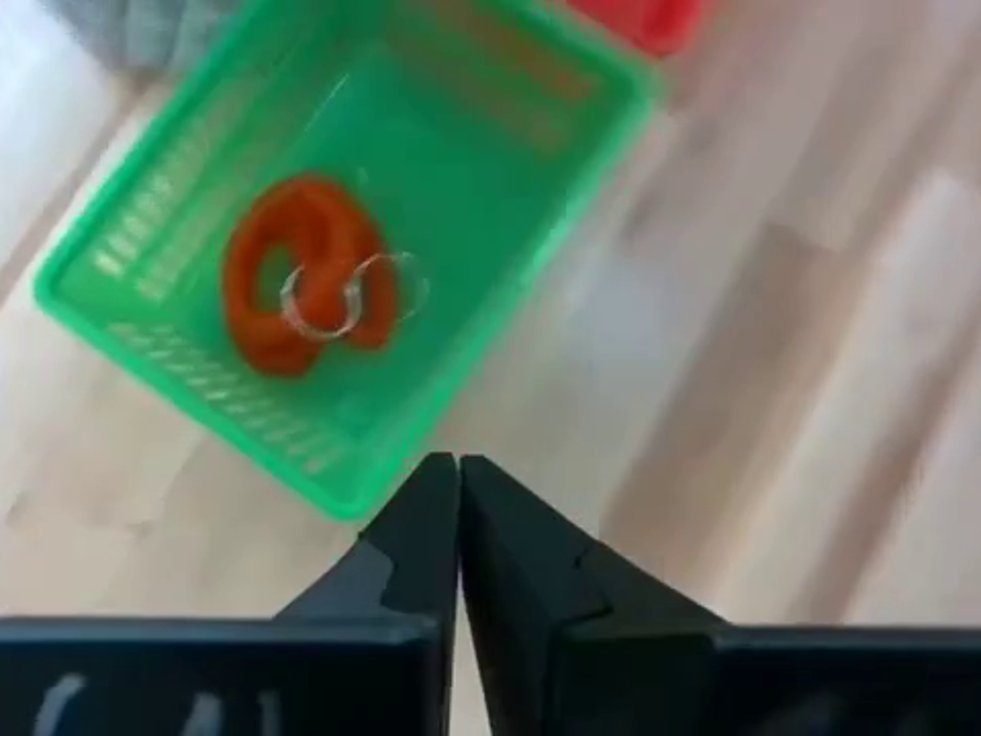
Edge to edge, the orange spring keychain at (309,217) spans 56 mm.
The picture puts the orange spring keychain at (309,217) at a depth of 218 mm.
